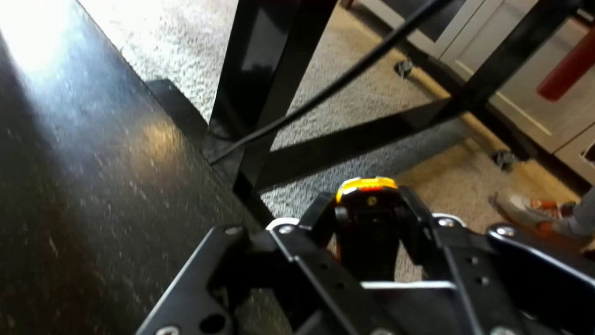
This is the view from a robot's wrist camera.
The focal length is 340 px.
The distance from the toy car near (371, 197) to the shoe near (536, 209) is 123.0 centimeters.
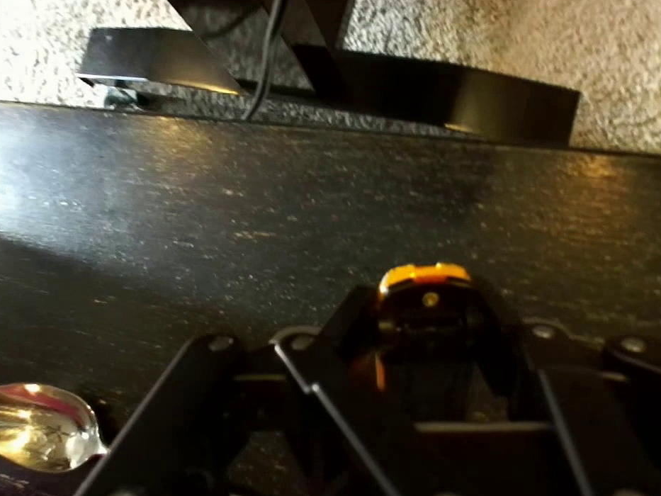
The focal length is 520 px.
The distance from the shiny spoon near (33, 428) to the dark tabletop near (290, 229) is 16.2 centimeters.
